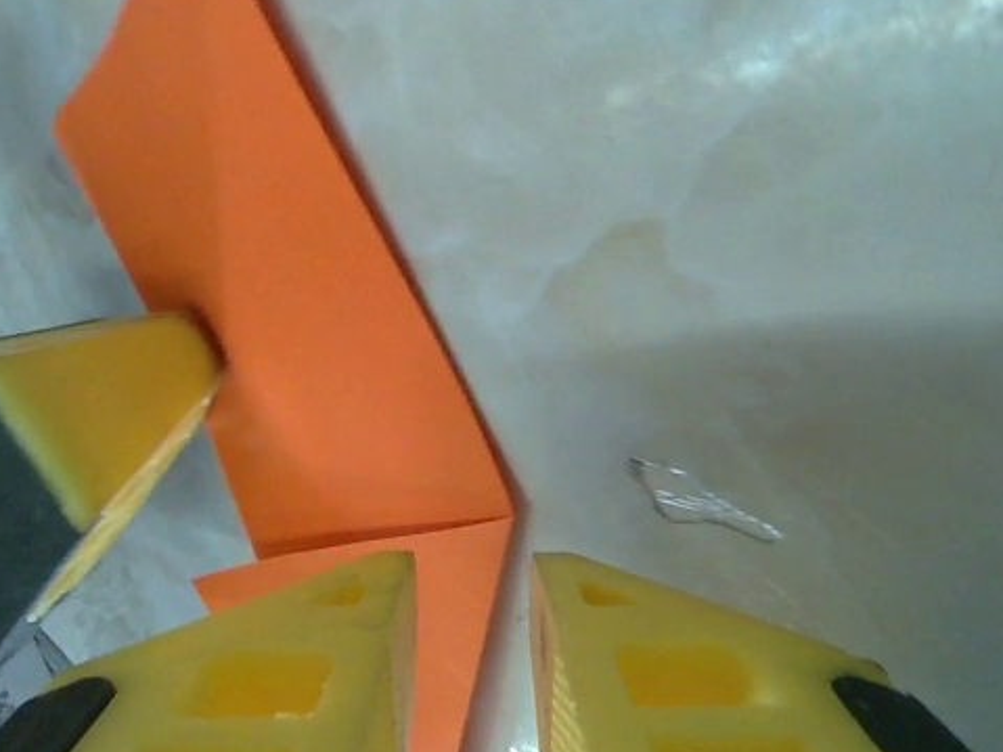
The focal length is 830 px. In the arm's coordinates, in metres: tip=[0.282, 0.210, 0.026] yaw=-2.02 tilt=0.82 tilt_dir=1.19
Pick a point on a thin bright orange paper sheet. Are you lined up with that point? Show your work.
Thin bright orange paper sheet: pixel (225, 193)
Going straight down, the gripper lands at: (570, 519)
Error right in the picture ≈ -0.073 m
Error up in the picture ≈ 0.024 m
Picture right, in the arm's axes = (cos(yaw), sin(yaw)) = (cos(-2.02), sin(-2.02)) = (-0.434, -0.901)
Picture up, in the arm's axes = (-sin(yaw), cos(yaw)) = (0.901, -0.434)
Move = error right × picture right + error up × picture up = -0.073 × (-0.434, -0.901) + 0.024 × (0.901, -0.434) = (0.053, 0.055) m
Target = tip + move = (0.282, 0.210) + (0.053, 0.055) = (0.335, 0.265) m
Length of the move = √(0.053² + 0.055²) = 0.076 m
Lined up (within 0.02 m)? 0.076 ≥ 0.02, so no
